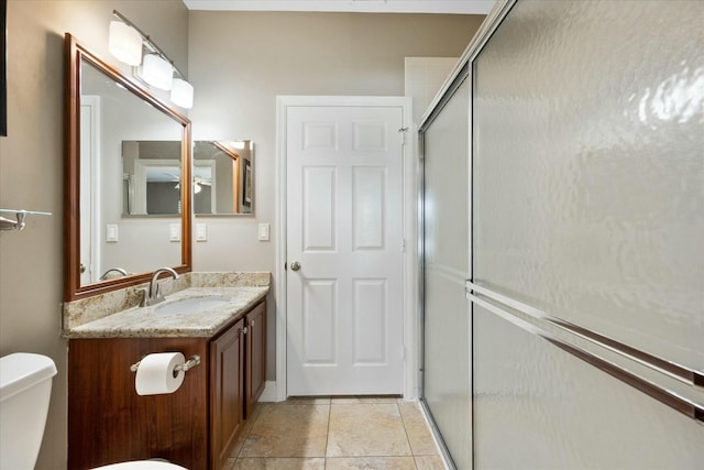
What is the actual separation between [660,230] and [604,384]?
315 mm

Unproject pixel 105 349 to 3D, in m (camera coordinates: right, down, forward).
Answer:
(-0.94, 0.44, 1.25)

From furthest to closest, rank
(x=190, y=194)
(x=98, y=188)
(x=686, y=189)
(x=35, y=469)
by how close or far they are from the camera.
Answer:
(x=190, y=194) → (x=98, y=188) → (x=35, y=469) → (x=686, y=189)

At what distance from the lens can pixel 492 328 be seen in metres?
1.12

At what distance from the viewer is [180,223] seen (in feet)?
6.73

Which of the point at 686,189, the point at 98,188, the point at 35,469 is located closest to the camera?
the point at 686,189

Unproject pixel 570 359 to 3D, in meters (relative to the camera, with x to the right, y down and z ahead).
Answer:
(0.48, 0.28, 0.72)

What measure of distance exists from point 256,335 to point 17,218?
1.24 metres

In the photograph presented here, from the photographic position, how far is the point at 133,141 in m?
1.64

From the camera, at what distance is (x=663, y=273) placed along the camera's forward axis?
1.66 ft

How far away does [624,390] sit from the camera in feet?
1.92

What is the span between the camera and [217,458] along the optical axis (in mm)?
1323

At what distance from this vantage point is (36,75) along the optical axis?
44.5 inches

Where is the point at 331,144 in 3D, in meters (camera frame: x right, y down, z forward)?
(-0.14, -0.62, 2.25)

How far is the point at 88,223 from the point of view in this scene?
4.39 ft

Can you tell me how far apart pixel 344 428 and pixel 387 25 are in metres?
2.61

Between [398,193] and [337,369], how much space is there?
1279 mm

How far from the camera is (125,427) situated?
4.08 ft

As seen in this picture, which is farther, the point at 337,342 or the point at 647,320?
the point at 337,342

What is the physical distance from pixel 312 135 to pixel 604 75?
5.99ft

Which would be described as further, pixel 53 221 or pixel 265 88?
pixel 265 88

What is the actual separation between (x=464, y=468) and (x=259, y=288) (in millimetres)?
1473

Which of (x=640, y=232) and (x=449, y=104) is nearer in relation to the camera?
(x=640, y=232)
